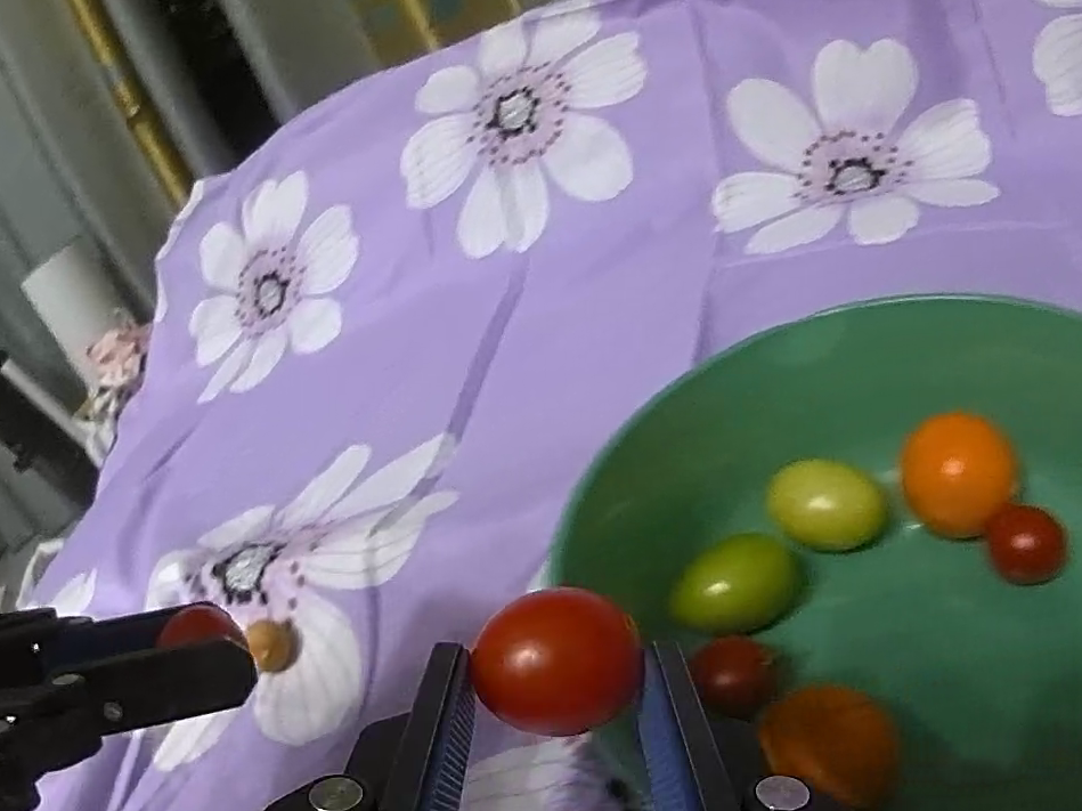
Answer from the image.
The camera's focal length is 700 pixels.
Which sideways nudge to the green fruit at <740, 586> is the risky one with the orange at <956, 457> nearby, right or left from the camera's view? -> right
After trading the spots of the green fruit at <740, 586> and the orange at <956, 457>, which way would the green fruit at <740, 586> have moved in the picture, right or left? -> right
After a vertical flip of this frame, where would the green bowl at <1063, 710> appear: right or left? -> right
